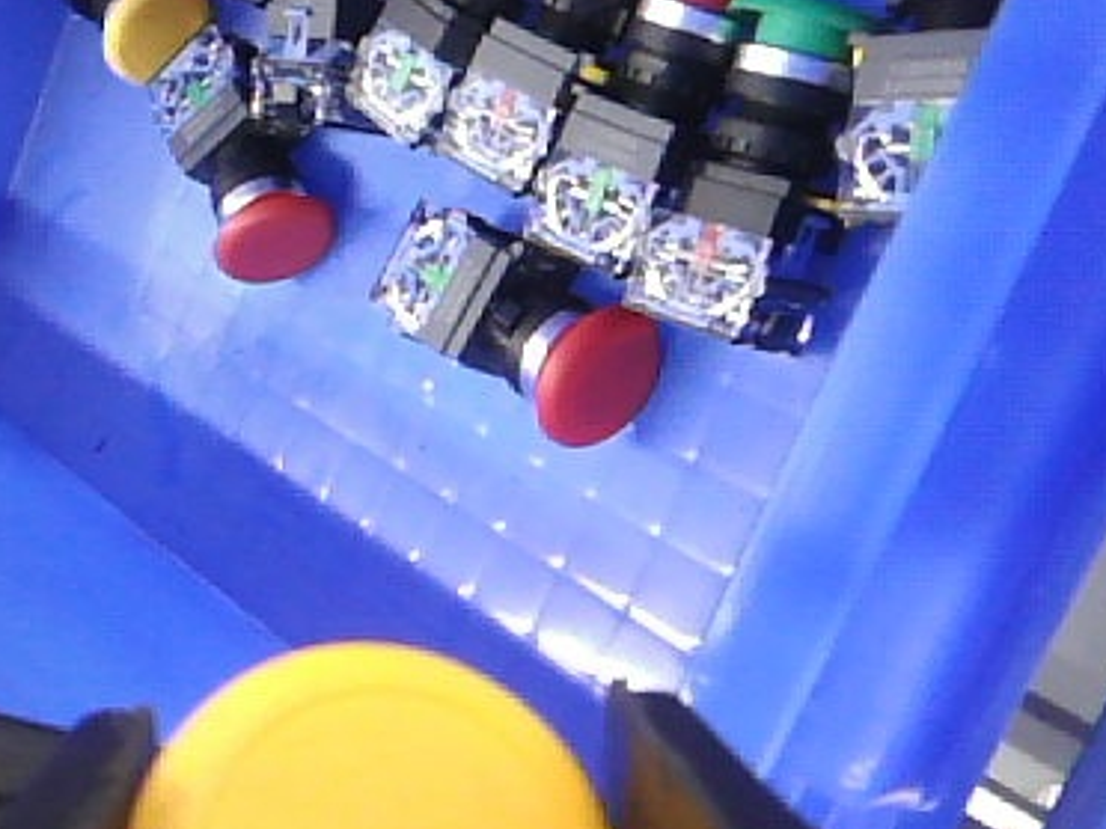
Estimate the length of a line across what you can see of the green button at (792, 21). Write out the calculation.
Physical size ~ 2.7 cm
Edge pixels: (729, 5), (847, 35)
Size in pixels = sqrt((847 - 729)**2 + (35 - 5)**2) = 122 px
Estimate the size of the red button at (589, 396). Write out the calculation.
Physical size ~ 3.7 cm
Edge pixels: (565, 445), (631, 312)
Size in pixels = sqrt((631 - 565)**2 + (445 - 312)**2) = 148 px
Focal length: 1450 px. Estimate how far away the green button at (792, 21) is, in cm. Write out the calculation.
Distance from the camera = focal length * physical size / size in pixels = 1450 * 2.7 / 122 = 32.1 cm
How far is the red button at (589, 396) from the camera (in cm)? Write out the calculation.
Distance from the camera = focal length * physical size / size in pixels = 1450 * 3.7 / 148 = 36.2 cm
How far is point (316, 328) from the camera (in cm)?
44.8
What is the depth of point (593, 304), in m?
0.366
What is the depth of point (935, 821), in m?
0.264
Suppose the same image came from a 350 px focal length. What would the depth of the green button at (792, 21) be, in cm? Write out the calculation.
Distance from the camera = focal length * physical size / size in pixels = 350 * 2.7 / 122 = 7.7 cm
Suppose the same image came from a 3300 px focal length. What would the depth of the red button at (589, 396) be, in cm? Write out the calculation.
Distance from the camera = focal length * physical size / size in pixels = 3300 * 3.7 / 148 = 82.5 cm
